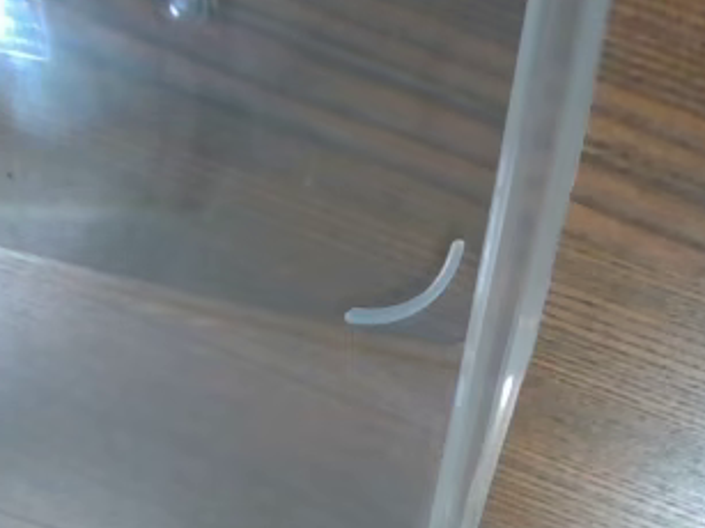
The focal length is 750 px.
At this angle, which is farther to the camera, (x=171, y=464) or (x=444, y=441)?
(x=171, y=464)

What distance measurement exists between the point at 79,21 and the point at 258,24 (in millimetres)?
50

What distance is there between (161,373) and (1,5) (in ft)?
0.357

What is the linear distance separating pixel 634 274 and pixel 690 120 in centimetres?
3.8

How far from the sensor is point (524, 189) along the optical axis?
17.8cm

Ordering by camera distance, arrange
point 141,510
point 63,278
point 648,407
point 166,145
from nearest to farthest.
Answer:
point 648,407, point 166,145, point 63,278, point 141,510

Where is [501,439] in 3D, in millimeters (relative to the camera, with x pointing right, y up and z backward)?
(42, -49, -202)

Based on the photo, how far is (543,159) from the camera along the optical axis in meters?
0.174

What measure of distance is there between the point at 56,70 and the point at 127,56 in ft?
0.074

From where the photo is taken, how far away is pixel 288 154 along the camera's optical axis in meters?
0.195

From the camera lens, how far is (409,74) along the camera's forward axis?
0.178 m

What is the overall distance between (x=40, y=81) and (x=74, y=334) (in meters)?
0.075

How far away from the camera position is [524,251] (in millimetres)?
182

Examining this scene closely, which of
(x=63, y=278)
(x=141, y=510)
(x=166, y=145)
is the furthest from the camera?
(x=141, y=510)

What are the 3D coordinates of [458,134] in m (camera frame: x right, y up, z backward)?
(0.026, 0.031, -0.179)

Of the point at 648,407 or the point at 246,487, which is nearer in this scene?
the point at 648,407

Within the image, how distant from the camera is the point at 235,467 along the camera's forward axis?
0.775 ft

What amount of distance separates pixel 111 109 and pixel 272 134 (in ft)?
0.151

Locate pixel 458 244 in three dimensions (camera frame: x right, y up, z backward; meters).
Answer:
(0.027, 0.005, -0.188)

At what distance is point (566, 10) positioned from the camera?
0.162m

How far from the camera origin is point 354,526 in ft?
0.750

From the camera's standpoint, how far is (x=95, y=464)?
25.6 centimetres

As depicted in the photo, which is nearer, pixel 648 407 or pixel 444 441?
pixel 648 407
